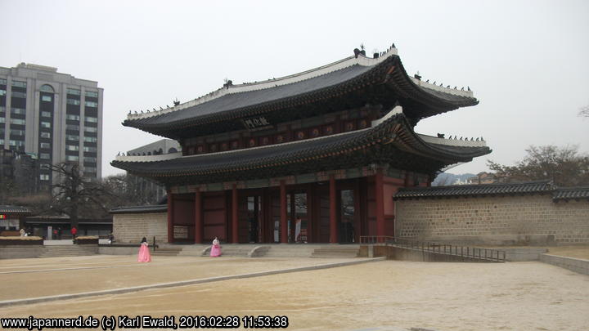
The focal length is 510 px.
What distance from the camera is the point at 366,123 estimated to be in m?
28.8

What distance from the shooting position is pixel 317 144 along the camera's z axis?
29.2 metres

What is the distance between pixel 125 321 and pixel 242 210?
26679 millimetres

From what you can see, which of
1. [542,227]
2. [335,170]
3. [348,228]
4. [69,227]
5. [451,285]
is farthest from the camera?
[69,227]

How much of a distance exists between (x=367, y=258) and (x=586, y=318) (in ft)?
48.0

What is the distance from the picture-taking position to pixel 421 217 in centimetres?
2619

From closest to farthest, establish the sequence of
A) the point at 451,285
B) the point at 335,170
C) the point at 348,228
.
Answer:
the point at 451,285 → the point at 335,170 → the point at 348,228

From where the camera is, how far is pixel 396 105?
25.6 m

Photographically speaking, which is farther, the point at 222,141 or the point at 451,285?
the point at 222,141

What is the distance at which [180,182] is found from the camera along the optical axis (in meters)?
35.4

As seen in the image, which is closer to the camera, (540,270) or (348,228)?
(540,270)

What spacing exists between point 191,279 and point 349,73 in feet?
66.7

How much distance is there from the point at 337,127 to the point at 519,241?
38.3 ft

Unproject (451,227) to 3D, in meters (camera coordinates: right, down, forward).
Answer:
(7.78, 3.07, 25.34)

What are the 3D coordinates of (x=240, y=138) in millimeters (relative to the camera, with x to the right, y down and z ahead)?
(-3727, -1850, 35156)

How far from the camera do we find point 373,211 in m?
28.3

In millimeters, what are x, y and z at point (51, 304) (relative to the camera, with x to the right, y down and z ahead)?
(-5232, 2990, 11031)

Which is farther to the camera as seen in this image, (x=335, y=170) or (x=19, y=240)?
(x=19, y=240)

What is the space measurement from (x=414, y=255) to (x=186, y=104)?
24.6 metres

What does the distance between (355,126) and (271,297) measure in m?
19.3

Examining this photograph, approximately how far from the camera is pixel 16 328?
27.5ft

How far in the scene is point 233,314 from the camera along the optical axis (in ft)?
29.9

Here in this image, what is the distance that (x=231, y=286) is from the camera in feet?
44.0
